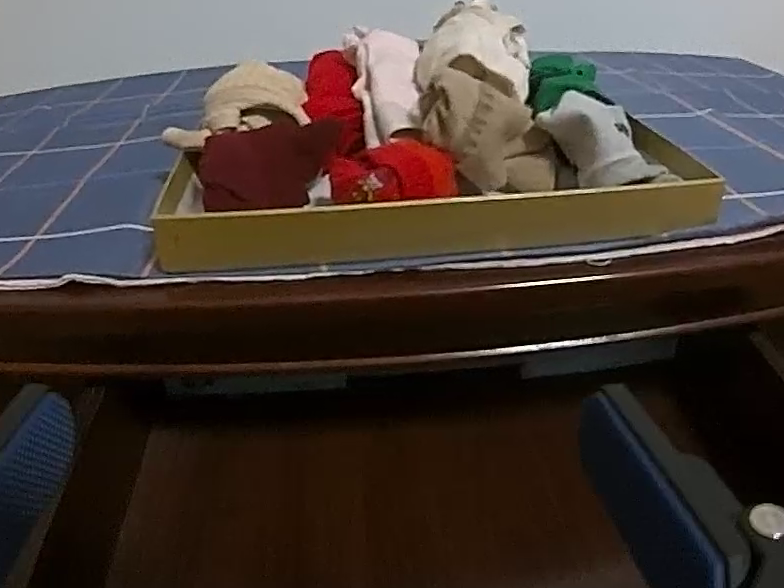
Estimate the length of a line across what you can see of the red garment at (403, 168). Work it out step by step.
Physical size ≈ 6.5 cm
Endpoints: (329, 173), (454, 166)
Size in the image = √((454 - 329)² + (173 - 166)²) = 125 px
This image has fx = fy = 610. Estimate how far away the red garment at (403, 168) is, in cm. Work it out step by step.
Distance from the camera = focal length × physical size / size in the image = 610 × 6.5 / 125 = 31.7 cm
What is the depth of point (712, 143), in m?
0.410
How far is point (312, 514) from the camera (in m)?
0.328
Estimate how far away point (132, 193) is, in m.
0.395
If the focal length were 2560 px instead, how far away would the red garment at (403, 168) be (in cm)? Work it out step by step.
Distance from the camera = focal length × physical size / size in the image = 2560 × 6.5 / 125 = 133.1 cm
